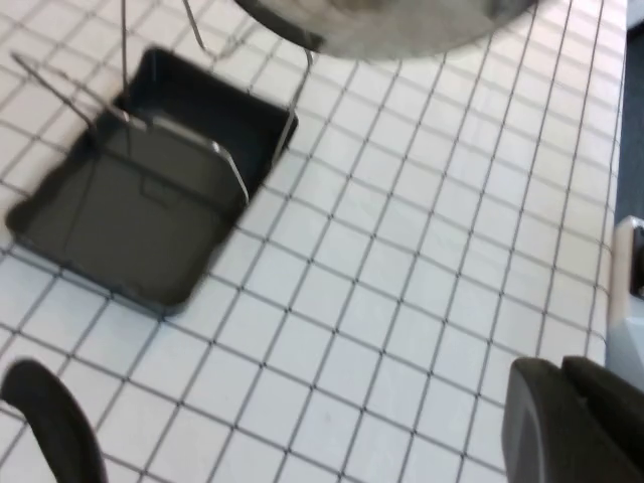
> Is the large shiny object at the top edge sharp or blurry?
Blurry
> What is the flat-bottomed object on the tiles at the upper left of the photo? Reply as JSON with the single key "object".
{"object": "black tray"}
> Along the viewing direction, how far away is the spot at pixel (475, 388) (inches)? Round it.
18 inches
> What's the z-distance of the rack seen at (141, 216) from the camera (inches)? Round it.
19 inches
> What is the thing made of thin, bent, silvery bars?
A metal wire rack
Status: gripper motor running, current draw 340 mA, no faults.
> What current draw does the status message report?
The reported current draw is 340 mA.
